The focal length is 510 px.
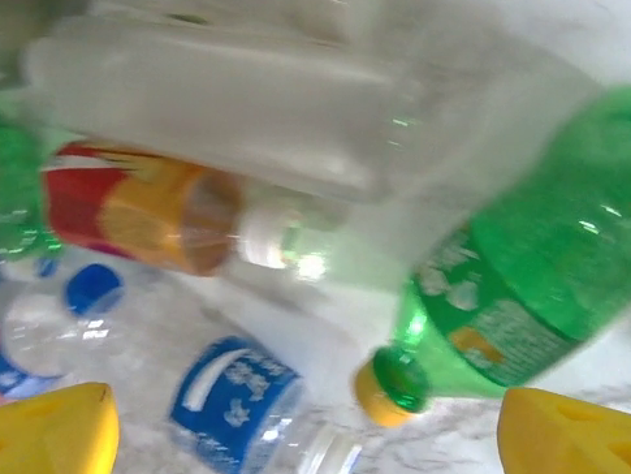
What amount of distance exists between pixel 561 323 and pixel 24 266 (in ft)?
1.03

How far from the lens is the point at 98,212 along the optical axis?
0.24 meters

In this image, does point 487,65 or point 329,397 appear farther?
point 329,397

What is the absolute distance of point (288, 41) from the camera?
0.633 feet

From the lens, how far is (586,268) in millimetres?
163

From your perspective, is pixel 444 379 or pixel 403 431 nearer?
pixel 444 379

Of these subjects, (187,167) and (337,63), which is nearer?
(337,63)

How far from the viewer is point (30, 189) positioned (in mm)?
275

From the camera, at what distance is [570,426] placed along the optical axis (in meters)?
0.07

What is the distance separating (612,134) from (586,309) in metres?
0.06

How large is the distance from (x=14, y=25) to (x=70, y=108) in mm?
56

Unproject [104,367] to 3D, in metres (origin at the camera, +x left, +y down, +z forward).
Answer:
(0.151, 0.093, 0.366)

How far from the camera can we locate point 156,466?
14.50 inches

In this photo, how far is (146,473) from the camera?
376 millimetres

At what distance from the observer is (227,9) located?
0.654 ft

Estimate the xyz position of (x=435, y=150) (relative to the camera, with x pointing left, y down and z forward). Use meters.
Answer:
(-0.053, -0.038, 0.226)

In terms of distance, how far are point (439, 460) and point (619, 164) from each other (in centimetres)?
17.9

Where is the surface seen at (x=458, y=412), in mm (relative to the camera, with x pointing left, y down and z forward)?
(-70, 86, 255)

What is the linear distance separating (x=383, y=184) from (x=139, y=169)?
116mm

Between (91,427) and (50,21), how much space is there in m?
0.25

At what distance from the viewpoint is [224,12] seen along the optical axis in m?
0.20

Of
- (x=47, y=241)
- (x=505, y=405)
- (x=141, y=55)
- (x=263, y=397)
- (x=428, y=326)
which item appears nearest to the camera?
(x=505, y=405)

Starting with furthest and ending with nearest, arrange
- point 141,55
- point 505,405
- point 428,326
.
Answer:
1. point 141,55
2. point 428,326
3. point 505,405
